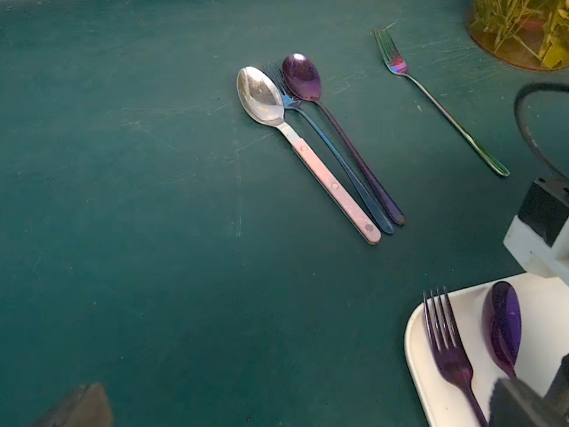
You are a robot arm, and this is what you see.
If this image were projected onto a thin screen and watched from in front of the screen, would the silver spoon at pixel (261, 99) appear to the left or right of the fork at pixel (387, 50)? left
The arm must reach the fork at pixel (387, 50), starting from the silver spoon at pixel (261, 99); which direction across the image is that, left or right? right
